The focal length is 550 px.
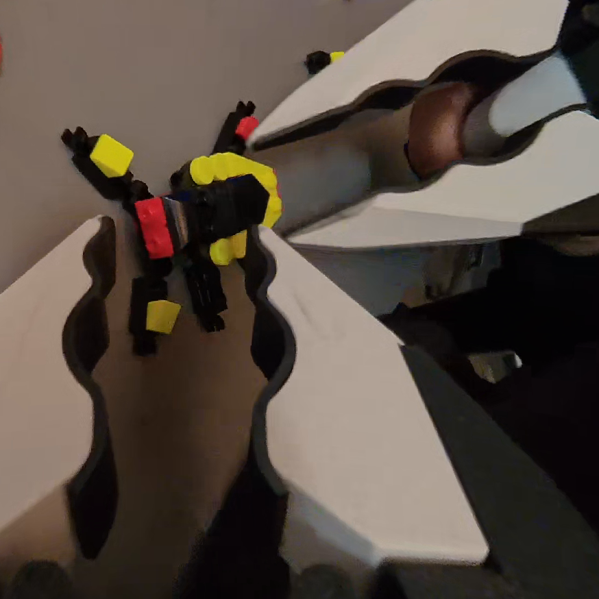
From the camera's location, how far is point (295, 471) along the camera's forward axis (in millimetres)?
74

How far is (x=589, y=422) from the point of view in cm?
24.3

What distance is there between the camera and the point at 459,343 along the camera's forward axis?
42.3cm

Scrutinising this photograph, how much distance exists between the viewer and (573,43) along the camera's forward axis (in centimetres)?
18.8

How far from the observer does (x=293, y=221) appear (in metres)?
0.23

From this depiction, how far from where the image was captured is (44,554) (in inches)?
2.51
